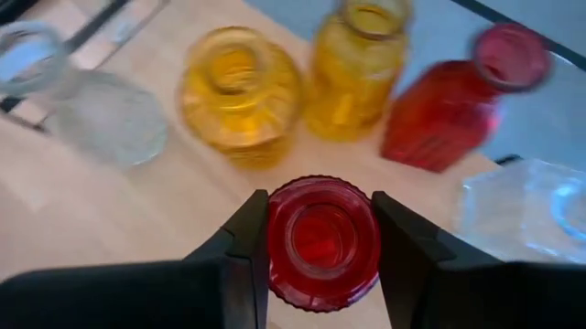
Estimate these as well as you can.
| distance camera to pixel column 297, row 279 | 87 mm |
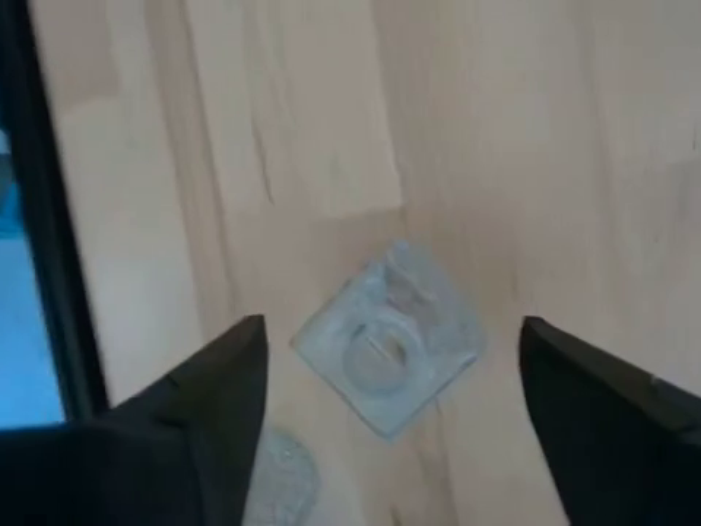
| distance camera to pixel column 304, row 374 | 249 mm |
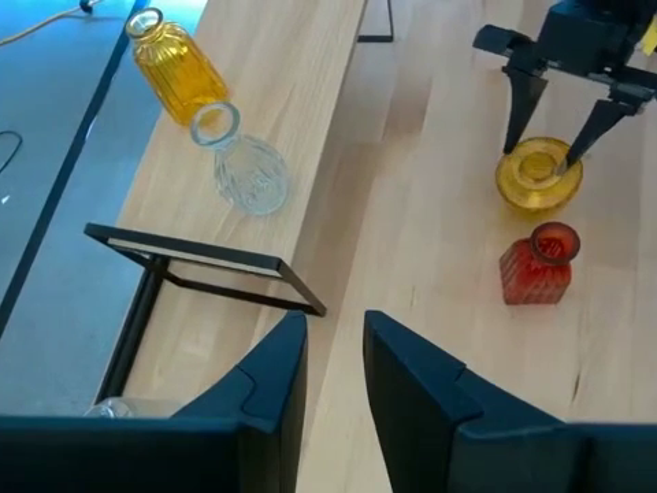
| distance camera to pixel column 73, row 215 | 1717 mm |
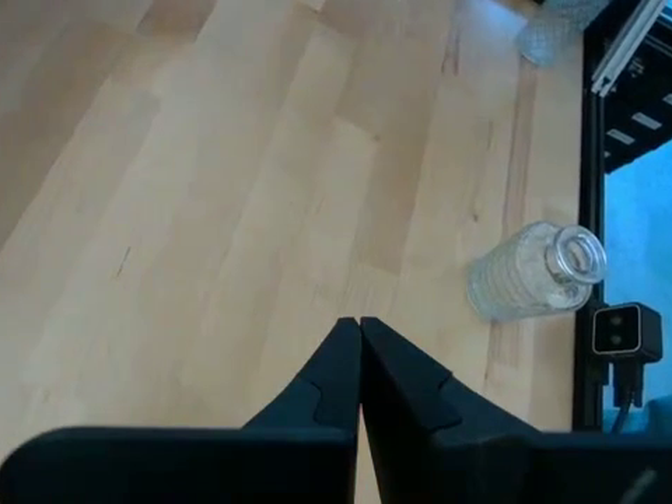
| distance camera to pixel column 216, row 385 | 308 mm |
